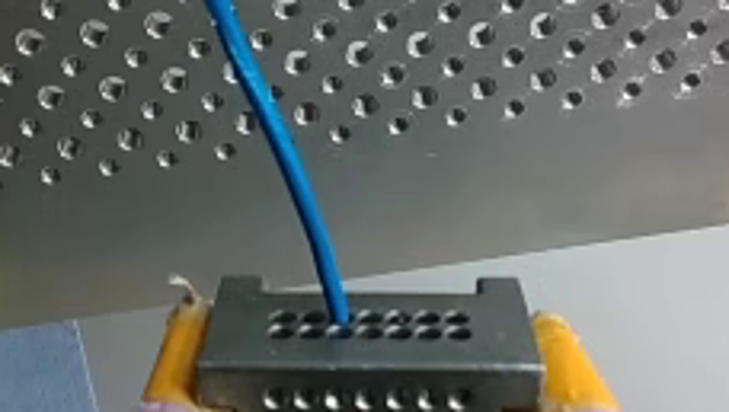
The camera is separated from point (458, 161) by 0.334 meters.
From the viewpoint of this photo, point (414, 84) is 0.316 meters away.
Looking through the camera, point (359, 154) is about 0.329 meters away.
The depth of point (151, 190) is 0.328 meters.
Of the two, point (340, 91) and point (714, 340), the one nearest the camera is point (340, 91).
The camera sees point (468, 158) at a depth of 0.334 meters.
